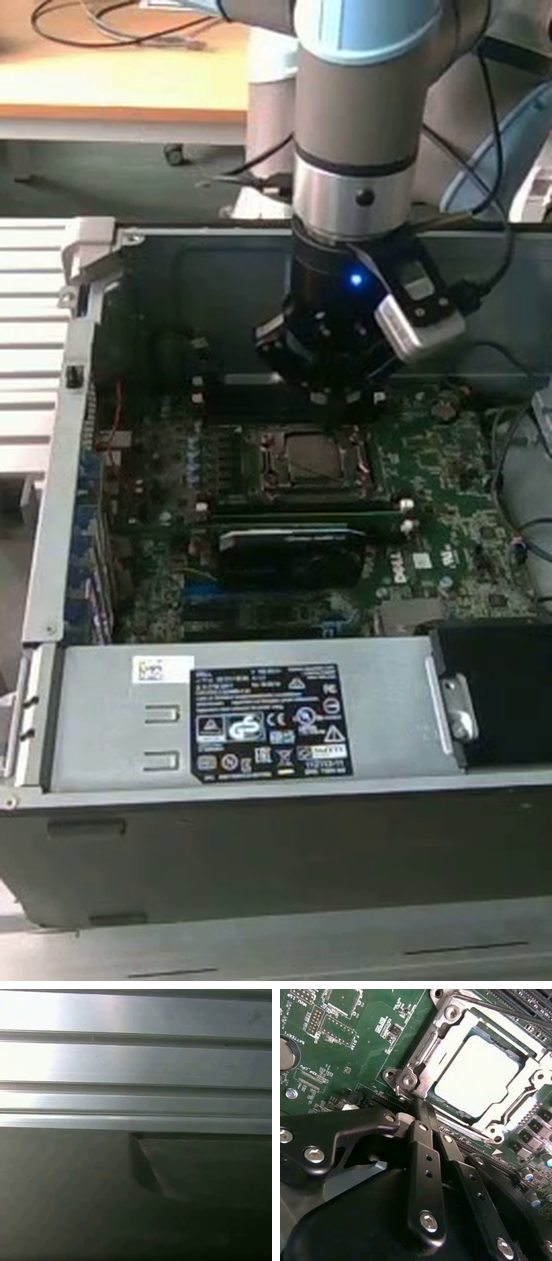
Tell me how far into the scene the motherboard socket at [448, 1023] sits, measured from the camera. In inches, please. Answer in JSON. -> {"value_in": 5.2}
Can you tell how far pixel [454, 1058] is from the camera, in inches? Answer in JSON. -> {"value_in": 5.5}
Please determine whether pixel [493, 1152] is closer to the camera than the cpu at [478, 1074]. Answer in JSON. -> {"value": false}
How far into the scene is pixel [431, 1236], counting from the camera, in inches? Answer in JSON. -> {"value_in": 2.3}
